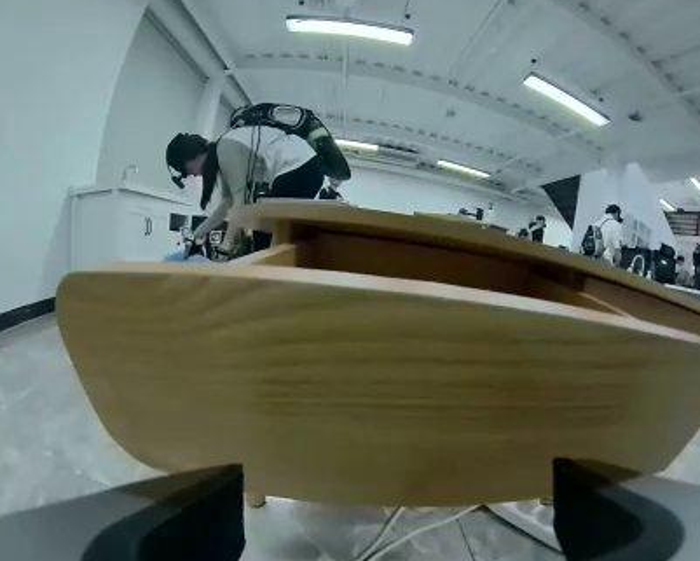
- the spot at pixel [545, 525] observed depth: 0.24 m.
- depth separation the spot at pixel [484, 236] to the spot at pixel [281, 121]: 1.12 m.
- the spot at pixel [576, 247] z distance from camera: 3.75 m.
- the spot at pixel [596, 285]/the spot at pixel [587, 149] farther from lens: The spot at pixel [587, 149].
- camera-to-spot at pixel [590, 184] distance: 3.56 m.
